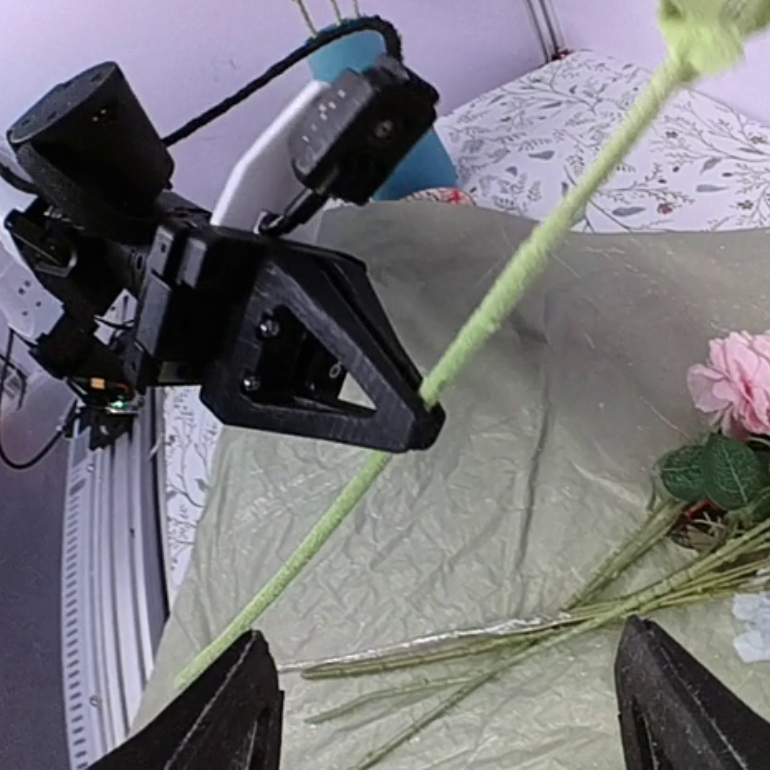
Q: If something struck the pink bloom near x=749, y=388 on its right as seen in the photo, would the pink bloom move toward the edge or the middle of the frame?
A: The middle.
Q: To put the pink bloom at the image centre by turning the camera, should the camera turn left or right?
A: Right.
